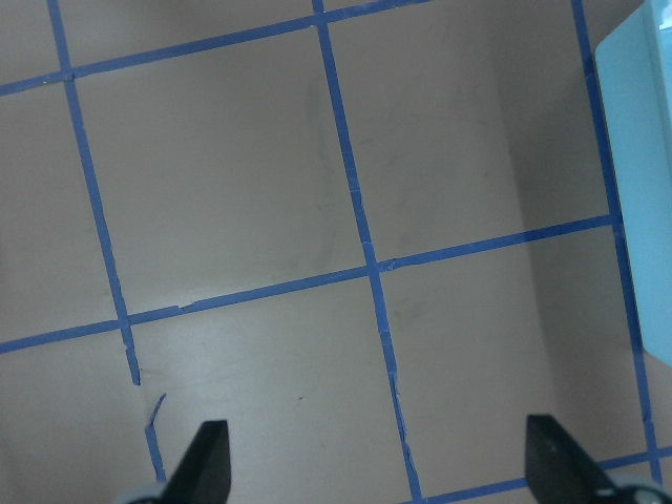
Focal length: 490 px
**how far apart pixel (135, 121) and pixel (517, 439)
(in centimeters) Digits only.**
47.7

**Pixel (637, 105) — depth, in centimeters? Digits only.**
40.1

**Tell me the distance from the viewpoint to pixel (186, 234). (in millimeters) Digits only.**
465

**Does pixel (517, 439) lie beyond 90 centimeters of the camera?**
Nope.

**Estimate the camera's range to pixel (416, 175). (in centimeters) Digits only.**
46.1

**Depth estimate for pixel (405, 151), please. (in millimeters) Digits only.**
460

